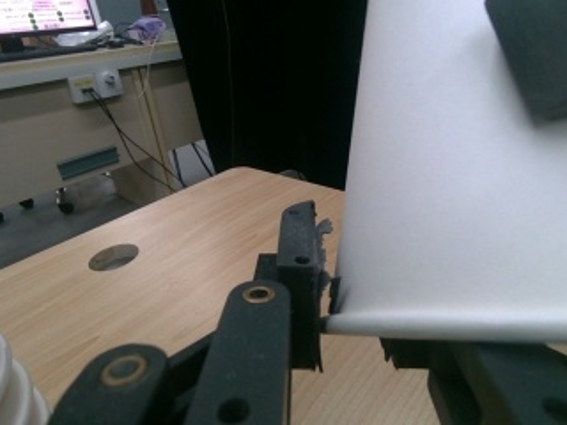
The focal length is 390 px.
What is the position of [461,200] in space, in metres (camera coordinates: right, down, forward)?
(0.030, -0.002, 0.063)

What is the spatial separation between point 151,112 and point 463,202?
1.597 m

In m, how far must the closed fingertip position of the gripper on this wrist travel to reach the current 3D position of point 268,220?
0.329

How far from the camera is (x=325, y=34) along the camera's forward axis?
1.135 meters

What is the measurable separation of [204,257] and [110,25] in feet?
5.663

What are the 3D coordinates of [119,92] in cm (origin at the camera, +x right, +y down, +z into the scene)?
(-59.0, -43.2, 141.1)

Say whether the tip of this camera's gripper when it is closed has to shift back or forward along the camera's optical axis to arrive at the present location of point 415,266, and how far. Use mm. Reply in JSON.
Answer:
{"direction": "back", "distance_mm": 44}

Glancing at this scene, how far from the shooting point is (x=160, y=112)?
1.544m

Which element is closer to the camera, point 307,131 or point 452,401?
point 452,401

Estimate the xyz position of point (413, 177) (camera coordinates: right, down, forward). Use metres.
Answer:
(0.024, -0.006, 0.071)

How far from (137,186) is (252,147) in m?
0.700

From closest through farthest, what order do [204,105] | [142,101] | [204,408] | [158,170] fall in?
[204,408], [204,105], [142,101], [158,170]

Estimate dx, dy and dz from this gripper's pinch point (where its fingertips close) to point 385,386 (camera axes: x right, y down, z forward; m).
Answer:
(0.048, 0.100, 0.121)

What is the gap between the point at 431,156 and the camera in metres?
0.068

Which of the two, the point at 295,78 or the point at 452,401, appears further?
the point at 295,78

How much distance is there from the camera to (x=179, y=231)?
1.449 feet

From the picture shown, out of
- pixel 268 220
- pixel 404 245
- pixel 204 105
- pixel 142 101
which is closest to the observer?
pixel 404 245

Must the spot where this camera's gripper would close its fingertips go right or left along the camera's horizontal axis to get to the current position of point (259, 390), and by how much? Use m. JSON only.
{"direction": "left", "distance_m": 0.018}

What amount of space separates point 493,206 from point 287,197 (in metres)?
0.430

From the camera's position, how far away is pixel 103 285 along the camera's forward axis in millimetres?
364

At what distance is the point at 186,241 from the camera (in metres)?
0.419

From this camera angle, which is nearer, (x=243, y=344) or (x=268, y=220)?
(x=243, y=344)

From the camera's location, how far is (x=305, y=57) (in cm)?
122.6

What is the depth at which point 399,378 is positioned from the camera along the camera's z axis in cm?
23.8

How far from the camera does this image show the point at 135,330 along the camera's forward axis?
0.306 metres

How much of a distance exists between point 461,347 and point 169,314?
0.291m

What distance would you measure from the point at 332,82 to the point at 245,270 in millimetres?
971
